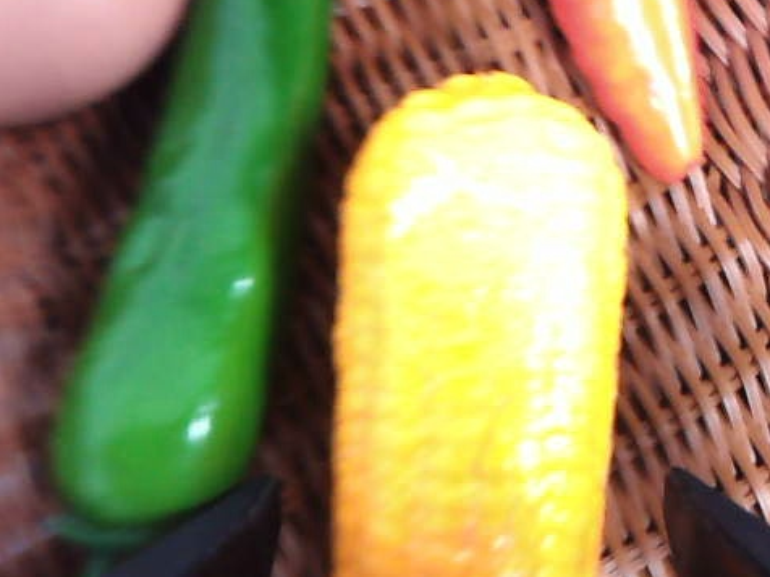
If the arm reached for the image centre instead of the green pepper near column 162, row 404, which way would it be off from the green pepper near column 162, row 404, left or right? right
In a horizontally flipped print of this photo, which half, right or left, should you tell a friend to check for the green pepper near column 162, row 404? right
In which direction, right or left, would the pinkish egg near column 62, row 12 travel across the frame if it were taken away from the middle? left
